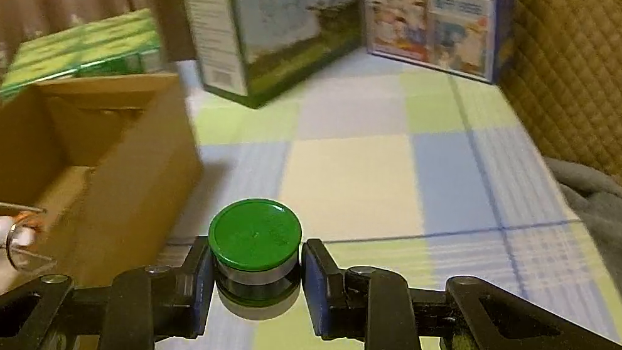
How wide do my fingers need to spread to hold the small green-lidded jar?
a. 46mm
b. 7mm
c. 13mm
d. 24mm
=> d. 24mm
The quilted tan cushion located at [589, 21] is how far from the grey blanket located at [620, 219]?
a. 344mm
b. 241mm
=> a. 344mm
The grey blanket vs the small green-lidded jar, which is nearer the lens?
a. the small green-lidded jar
b. the grey blanket
=> a. the small green-lidded jar
